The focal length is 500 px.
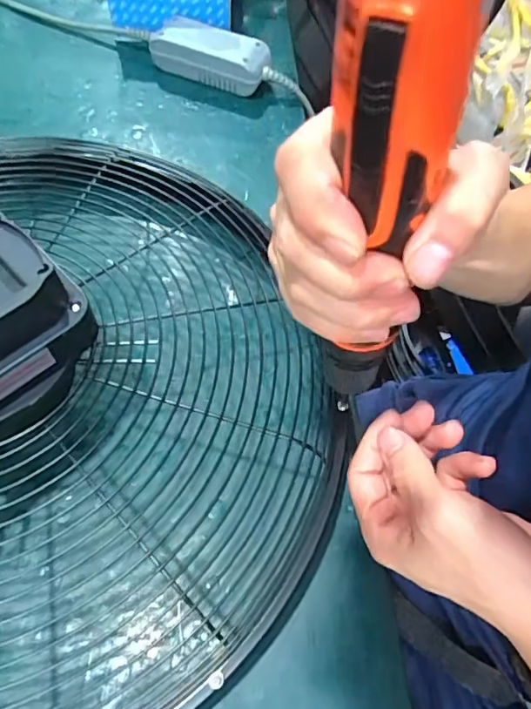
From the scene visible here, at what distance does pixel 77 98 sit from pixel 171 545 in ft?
1.520

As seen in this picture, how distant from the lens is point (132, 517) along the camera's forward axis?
0.325 m

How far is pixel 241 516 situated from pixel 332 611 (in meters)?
0.079

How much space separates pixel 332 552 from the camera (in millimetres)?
322

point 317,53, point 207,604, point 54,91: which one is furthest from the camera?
point 317,53

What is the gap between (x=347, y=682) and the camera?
28.4 cm

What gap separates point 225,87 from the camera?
0.536m

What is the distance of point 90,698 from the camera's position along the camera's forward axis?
275 mm

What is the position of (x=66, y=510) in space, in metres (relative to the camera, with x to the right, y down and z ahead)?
(-0.127, 0.100, 0.322)

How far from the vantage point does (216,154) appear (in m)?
0.496

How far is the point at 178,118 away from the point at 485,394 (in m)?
0.411

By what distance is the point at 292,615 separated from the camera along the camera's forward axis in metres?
0.301

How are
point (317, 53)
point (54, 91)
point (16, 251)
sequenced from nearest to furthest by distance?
point (16, 251)
point (54, 91)
point (317, 53)

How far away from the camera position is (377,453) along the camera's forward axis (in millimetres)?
293

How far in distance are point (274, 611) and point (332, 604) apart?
3.6 cm

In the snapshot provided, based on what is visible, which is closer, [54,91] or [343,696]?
[343,696]

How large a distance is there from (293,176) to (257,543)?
23.6 centimetres

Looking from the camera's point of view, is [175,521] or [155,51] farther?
[155,51]

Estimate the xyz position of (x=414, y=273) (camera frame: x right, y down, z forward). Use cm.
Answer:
(5.6, -3.1, 19.0)

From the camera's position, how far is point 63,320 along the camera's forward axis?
0.275 m

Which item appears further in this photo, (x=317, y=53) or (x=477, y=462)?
(x=317, y=53)

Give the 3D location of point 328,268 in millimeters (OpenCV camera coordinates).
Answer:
(23, -32, 186)

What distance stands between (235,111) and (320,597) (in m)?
0.459
